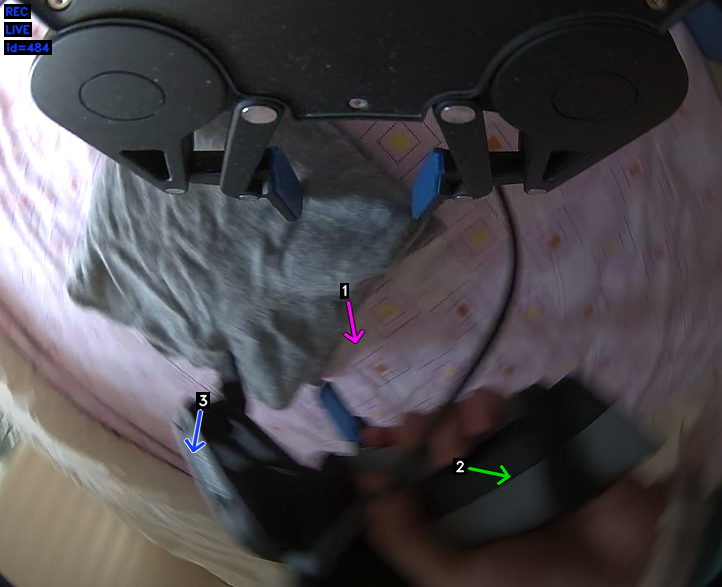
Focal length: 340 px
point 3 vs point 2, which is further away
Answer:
point 3
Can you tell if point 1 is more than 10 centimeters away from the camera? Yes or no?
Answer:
Yes
